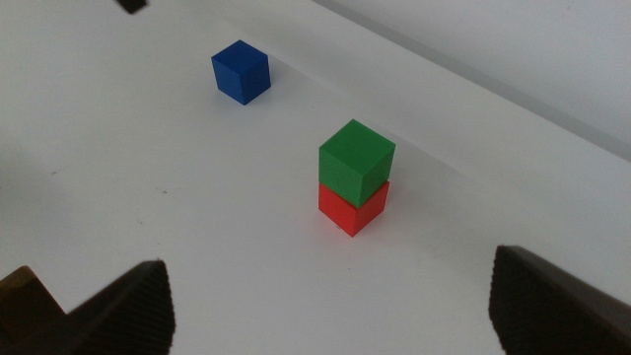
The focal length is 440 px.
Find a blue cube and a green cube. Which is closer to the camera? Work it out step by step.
Blue cube: at (240, 63), depth ~ 54.0 cm
Green cube: at (358, 152), depth ~ 38.5 cm
Comparison: 38.5 < 54.0
Closer: green cube
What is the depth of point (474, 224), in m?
0.460
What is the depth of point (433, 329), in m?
0.393
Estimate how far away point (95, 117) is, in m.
0.543
